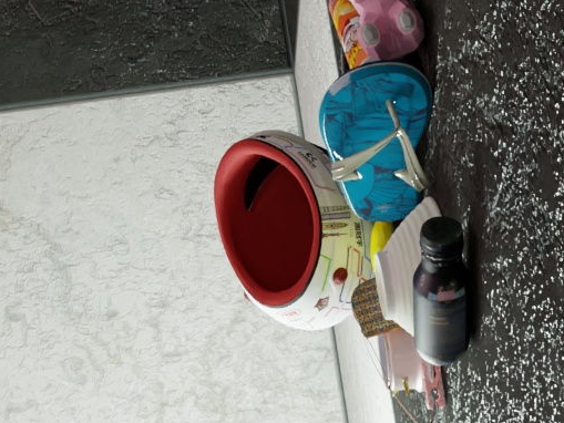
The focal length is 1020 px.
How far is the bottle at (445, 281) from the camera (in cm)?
96.8
